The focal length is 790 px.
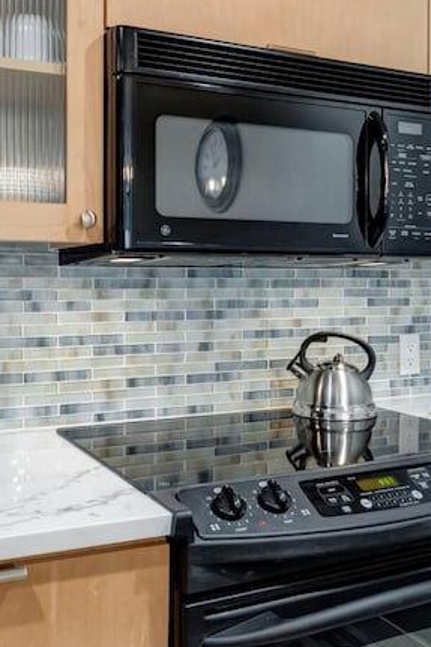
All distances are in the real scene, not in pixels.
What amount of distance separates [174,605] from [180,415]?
0.78 metres

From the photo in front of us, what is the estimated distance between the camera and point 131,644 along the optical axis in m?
1.22

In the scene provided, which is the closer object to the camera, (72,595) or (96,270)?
(72,595)

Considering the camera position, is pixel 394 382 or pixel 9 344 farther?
pixel 394 382

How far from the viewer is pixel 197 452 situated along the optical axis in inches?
63.8

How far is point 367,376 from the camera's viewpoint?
6.62ft

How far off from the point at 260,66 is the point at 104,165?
1.27 ft

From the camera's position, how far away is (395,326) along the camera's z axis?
92.3 inches

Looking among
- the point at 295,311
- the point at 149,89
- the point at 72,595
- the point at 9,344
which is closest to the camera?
the point at 72,595

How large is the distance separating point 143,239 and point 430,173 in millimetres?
729

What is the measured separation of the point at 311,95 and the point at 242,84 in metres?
0.17

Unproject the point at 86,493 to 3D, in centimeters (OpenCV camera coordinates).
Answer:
(-22, 28, 133)

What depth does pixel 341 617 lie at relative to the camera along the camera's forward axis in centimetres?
136

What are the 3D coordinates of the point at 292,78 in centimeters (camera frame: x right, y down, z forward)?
(16, -51, 165)

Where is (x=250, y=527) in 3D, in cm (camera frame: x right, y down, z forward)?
(6, 33, 128)

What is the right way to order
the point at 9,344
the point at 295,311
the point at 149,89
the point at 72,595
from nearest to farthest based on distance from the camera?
the point at 72,595
the point at 149,89
the point at 9,344
the point at 295,311

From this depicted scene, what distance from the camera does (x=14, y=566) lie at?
44.5 inches

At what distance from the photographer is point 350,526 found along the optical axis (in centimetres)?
135

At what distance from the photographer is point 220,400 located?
2055 mm

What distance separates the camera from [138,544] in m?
1.23

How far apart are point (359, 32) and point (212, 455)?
1.01 meters

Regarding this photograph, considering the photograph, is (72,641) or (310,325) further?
(310,325)

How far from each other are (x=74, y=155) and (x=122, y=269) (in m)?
0.45
